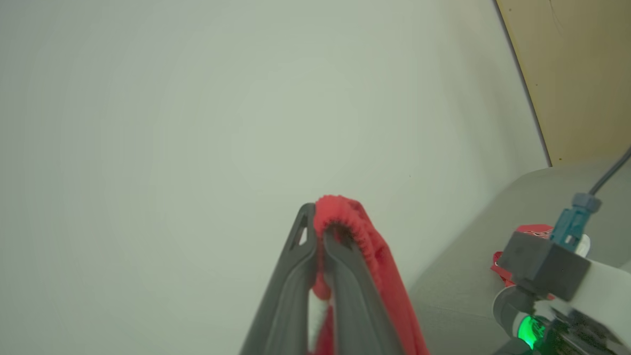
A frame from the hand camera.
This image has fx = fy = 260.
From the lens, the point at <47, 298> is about 34.9 centimetres away.
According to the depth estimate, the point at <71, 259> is 36.6 centimetres from the camera.
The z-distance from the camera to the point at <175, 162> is 44.5 centimetres.
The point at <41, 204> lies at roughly 35.2 centimetres from the camera.
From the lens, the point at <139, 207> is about 41.5 centimetres away.
